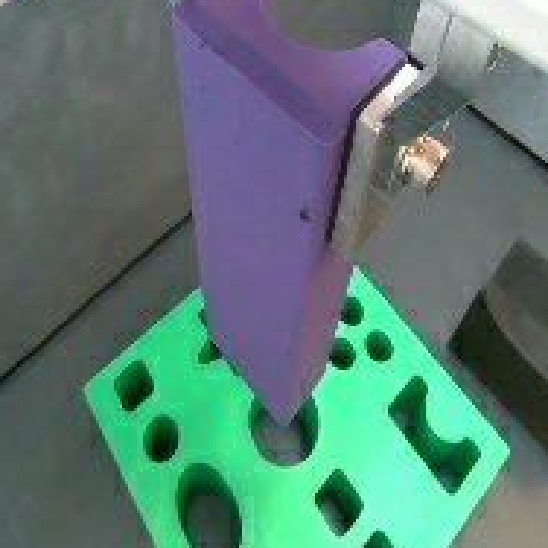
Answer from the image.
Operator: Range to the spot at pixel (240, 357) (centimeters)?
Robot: 23.3 cm
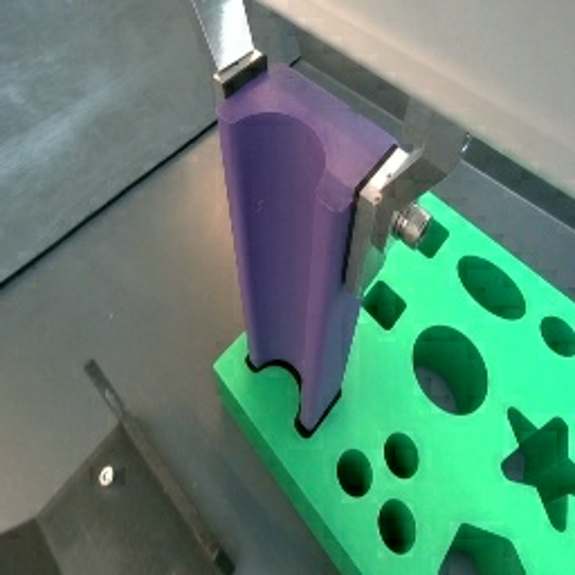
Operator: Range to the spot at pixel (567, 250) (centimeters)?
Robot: 36.7 cm
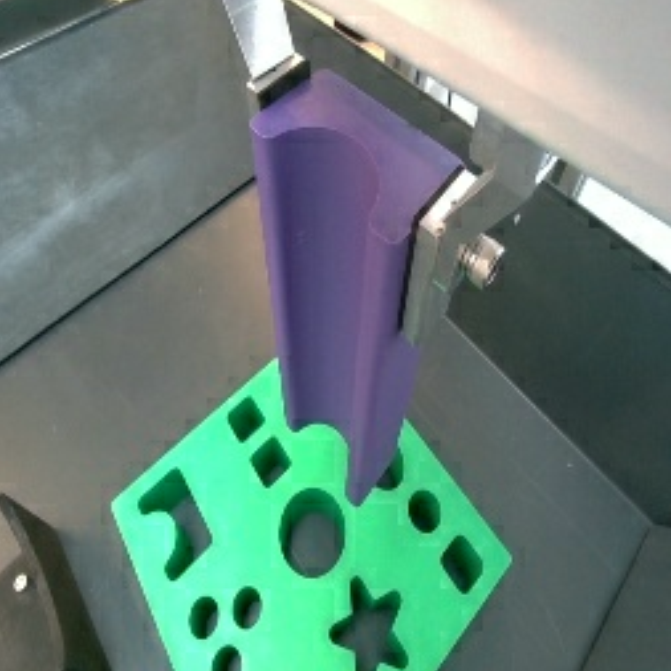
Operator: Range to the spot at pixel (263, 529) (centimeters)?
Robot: 33.1 cm
